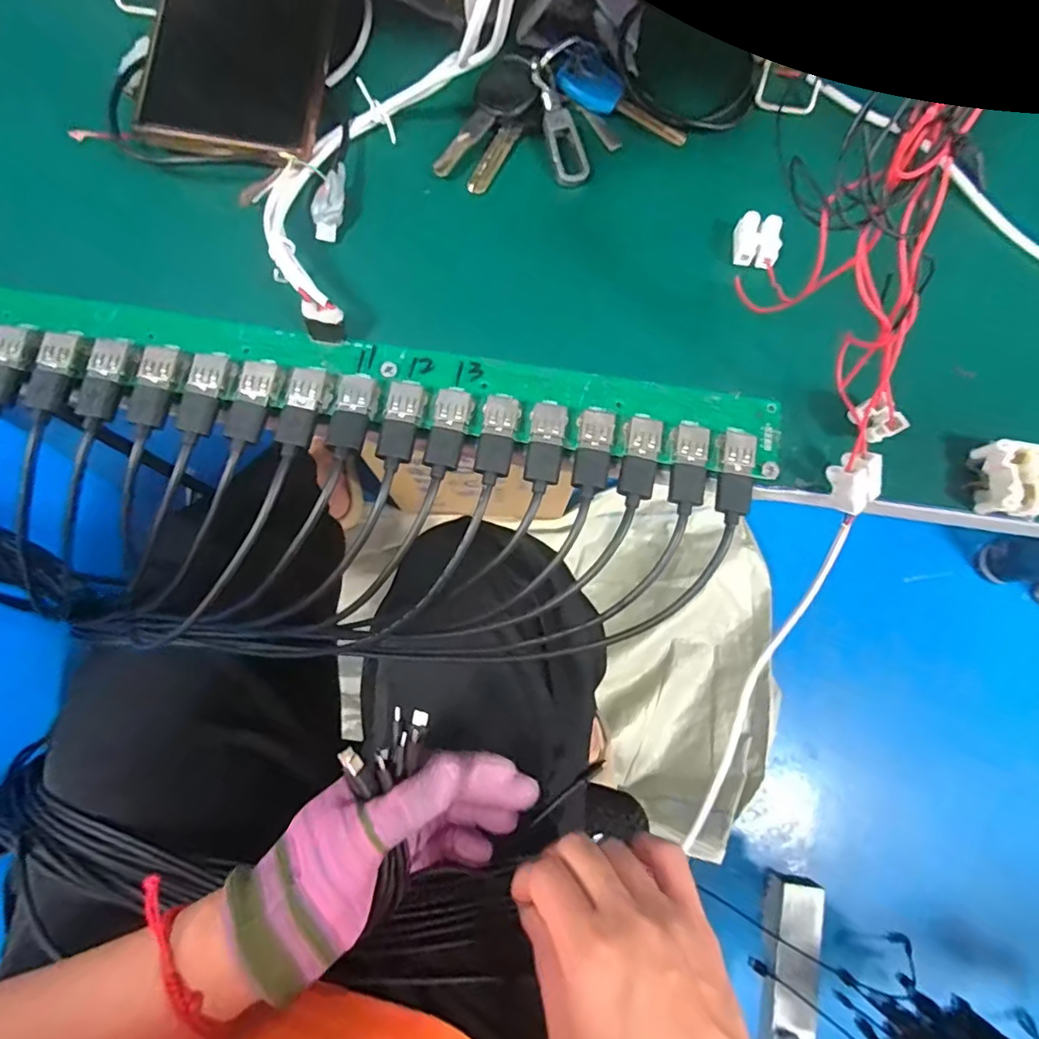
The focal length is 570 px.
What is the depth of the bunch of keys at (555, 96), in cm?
26.5
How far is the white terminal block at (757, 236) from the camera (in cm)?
26.0
